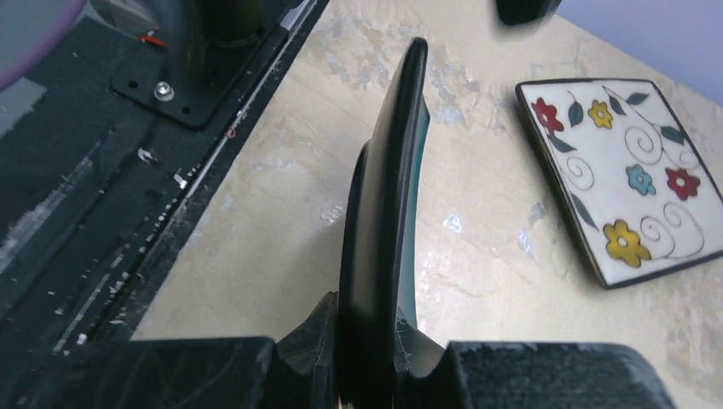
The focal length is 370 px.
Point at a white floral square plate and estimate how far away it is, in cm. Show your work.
Location: (631, 175)
Edge pixels: (583, 79), (675, 270)
Apparent span = sqrt((675 - 583)^2 + (270 - 79)^2) = 212 px
Actual span ≈ 21.2 cm
Distance = focal length * actual span / apparent span = 370 * 21.2 / 212 = 37.0 cm
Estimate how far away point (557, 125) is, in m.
0.37
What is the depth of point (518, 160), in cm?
35.7
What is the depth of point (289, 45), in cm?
32.7
